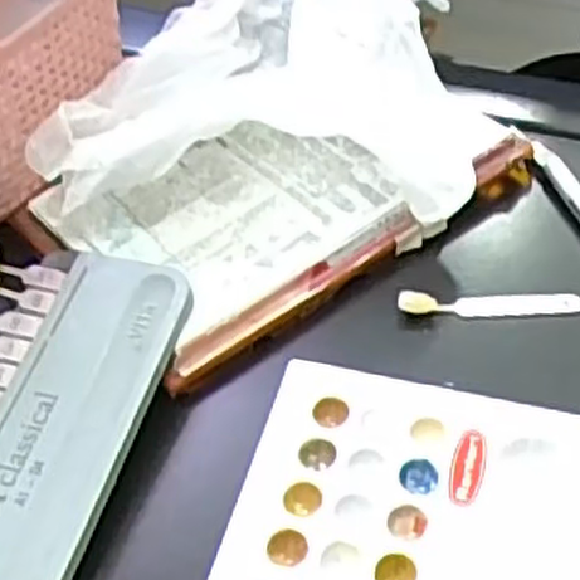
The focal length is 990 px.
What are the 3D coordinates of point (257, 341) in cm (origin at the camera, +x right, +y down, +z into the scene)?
(-1.0, 1.5, 29.2)

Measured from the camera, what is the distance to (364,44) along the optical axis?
347 millimetres

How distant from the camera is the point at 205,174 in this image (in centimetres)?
33.0

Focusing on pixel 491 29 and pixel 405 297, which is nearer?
pixel 405 297

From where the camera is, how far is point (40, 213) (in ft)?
1.057

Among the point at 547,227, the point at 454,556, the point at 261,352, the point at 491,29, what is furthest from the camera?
the point at 491,29

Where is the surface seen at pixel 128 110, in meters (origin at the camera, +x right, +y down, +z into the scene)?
(-0.052, -0.058, 0.318)

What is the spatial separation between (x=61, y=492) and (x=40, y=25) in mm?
141

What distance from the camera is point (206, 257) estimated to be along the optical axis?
0.303 metres

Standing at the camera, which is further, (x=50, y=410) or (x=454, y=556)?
(x=50, y=410)

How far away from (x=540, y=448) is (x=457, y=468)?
0.076 ft

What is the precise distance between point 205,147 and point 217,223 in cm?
3.5

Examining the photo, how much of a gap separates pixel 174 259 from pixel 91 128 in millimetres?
53

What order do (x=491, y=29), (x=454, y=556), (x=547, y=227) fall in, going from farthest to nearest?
(x=491, y=29)
(x=547, y=227)
(x=454, y=556)

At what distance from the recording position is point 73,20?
1.039 ft

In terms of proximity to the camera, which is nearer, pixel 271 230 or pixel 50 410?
pixel 50 410

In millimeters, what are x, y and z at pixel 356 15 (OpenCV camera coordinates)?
(24, -99, 353)

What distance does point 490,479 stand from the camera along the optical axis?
0.819 feet

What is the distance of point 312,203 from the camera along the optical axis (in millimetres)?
318

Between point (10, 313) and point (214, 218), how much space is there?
0.069 meters

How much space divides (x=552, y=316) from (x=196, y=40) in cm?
14.7

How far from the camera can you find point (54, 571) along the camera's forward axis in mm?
242

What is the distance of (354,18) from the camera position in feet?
1.162
